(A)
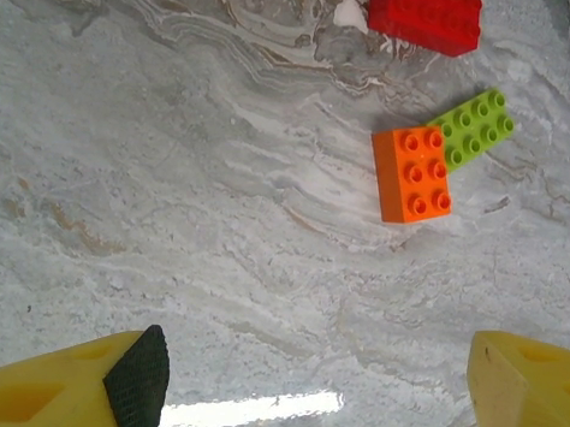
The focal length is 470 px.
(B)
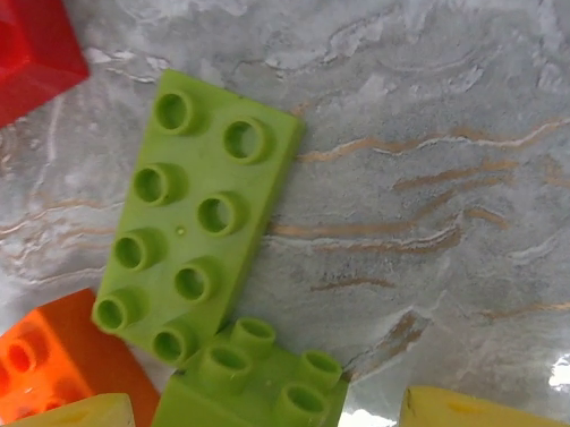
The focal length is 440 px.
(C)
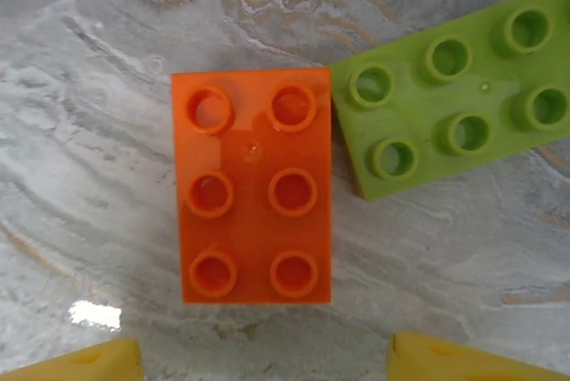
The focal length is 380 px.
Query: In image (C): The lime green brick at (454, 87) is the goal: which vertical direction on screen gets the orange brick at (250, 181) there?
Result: up
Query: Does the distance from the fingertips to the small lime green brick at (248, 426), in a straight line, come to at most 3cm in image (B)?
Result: Yes.
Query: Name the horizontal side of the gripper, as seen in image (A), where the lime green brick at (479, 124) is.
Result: right
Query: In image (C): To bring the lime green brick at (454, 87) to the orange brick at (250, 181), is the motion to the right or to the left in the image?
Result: left
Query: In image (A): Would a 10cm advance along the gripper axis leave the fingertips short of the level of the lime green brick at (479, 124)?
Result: Yes.
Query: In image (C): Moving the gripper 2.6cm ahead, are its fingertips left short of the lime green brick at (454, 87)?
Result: No.
